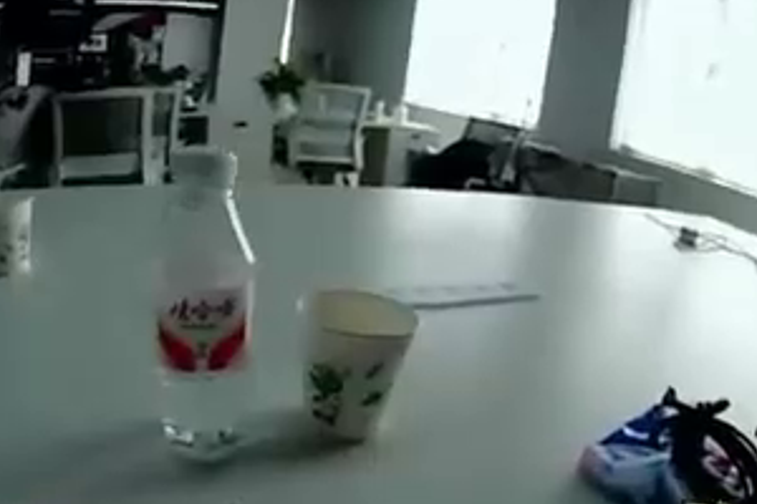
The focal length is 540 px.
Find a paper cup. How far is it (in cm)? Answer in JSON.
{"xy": [349, 346], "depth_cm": 30.1}
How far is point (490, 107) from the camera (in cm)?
355.8
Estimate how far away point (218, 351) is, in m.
0.270
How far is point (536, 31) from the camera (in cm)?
312.2
